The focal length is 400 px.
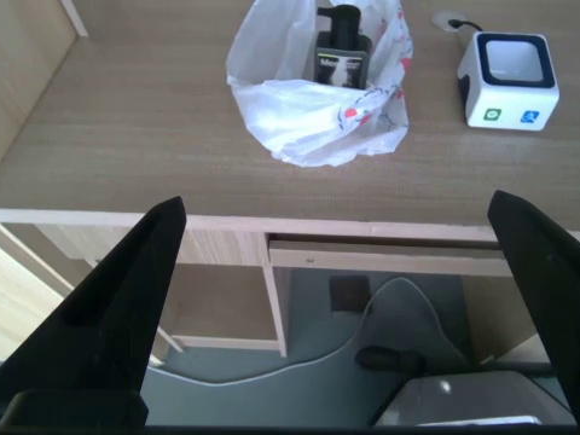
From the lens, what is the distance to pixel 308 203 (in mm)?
447

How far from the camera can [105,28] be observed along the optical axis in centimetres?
65.1

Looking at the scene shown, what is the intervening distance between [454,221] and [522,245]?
33.9 centimetres

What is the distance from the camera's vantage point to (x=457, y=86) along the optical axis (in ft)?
1.835

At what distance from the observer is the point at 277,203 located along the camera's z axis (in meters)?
0.448

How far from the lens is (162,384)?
3.375ft

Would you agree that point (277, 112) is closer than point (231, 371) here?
Yes

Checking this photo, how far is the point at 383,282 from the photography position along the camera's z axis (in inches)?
45.54

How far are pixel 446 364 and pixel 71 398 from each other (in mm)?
1111

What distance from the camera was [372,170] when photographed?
1.552 ft

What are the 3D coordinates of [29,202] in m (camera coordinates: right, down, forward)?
(-0.293, -0.017, 0.455)

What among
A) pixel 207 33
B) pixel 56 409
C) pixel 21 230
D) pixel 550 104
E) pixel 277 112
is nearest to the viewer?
pixel 56 409

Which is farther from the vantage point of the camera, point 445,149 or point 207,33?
point 207,33

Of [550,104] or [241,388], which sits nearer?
[550,104]

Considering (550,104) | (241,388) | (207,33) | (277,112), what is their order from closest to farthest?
(277,112), (550,104), (207,33), (241,388)

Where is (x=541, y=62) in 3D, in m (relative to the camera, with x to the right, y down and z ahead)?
(0.314, -0.193, 0.486)

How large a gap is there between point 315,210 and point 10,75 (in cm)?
41.6

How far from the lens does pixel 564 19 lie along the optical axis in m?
0.654

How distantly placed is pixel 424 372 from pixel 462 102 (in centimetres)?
74.2

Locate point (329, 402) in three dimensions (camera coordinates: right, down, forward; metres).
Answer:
(0.101, 0.465, 0.982)

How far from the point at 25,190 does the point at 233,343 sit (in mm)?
681

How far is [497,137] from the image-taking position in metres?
0.502

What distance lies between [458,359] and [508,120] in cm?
74.6
